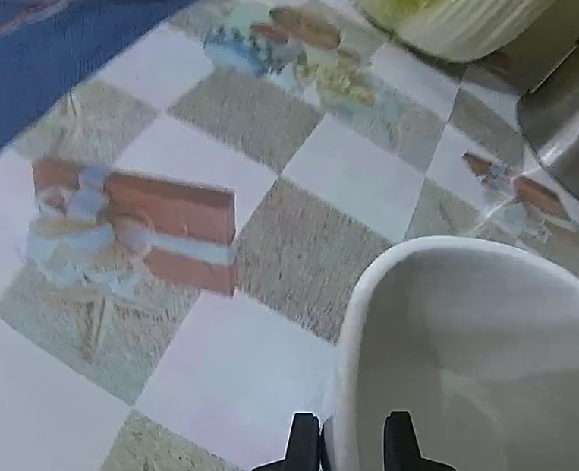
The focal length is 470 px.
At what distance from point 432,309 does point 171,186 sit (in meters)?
0.121

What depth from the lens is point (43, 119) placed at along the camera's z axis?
0.645 ft

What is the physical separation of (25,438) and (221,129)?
161 mm

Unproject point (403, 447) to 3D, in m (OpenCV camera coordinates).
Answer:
(0.024, 0.045, 0.091)

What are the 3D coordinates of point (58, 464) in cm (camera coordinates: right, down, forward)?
(-8.0, 7.1, 12.8)

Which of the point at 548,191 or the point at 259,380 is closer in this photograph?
the point at 259,380

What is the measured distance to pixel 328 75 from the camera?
27.6cm

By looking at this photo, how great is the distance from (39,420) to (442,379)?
0.474ft

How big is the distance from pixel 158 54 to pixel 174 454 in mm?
203

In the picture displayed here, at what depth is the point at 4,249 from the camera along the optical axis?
6.30 inches

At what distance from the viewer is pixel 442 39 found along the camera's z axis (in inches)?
11.61

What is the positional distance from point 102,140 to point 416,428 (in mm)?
180

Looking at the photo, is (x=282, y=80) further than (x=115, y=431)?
Yes

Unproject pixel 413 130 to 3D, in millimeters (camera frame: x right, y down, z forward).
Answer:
(74, -66, 274)

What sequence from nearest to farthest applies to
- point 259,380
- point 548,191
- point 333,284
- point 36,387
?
point 36,387, point 259,380, point 333,284, point 548,191

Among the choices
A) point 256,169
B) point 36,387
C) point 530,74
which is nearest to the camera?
point 36,387

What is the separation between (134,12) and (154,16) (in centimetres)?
1.3

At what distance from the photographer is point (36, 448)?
0.420 feet

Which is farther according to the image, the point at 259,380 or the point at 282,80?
the point at 282,80

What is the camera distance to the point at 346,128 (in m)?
0.253

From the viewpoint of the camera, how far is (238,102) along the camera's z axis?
238 millimetres

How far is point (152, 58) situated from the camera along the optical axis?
0.237 meters

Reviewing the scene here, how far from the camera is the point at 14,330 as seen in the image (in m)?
0.146
